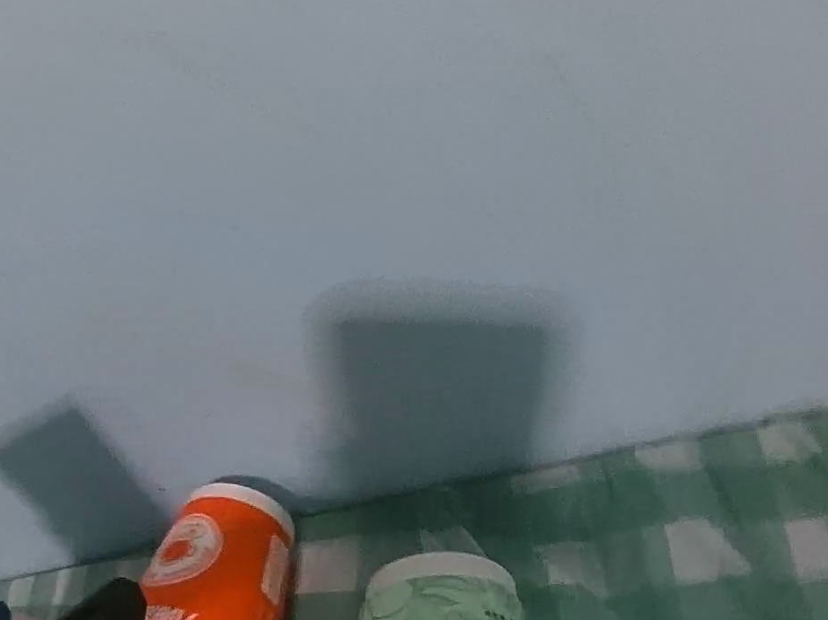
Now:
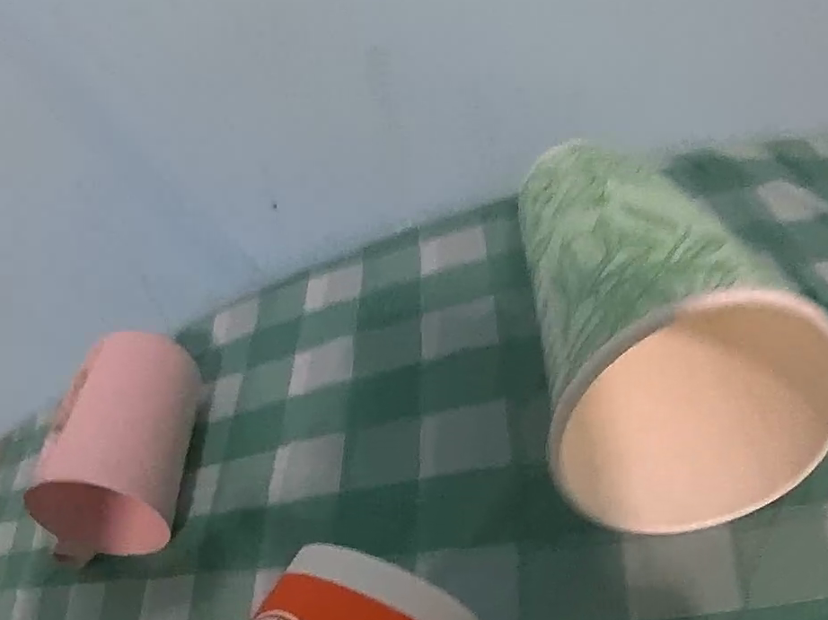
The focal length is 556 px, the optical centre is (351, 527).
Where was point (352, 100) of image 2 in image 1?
[222, 412]
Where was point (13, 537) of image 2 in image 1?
out of view
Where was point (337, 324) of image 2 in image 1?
out of view
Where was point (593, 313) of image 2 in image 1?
out of view
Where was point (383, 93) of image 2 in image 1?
[254, 407]
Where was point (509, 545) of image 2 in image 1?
out of view
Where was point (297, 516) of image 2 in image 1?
out of view
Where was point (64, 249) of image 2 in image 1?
out of view
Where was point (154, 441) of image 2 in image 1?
out of view
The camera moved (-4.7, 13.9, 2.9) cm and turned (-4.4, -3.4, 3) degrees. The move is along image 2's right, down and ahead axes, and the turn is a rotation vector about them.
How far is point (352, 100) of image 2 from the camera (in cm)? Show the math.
Same point in image 1: (222, 412)
Lens distortion: too large to triangulate
Depth ~ 21.0 cm
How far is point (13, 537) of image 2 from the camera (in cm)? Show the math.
Same point in image 1: out of view, so can't triangulate
Depth ~ 35.7 cm
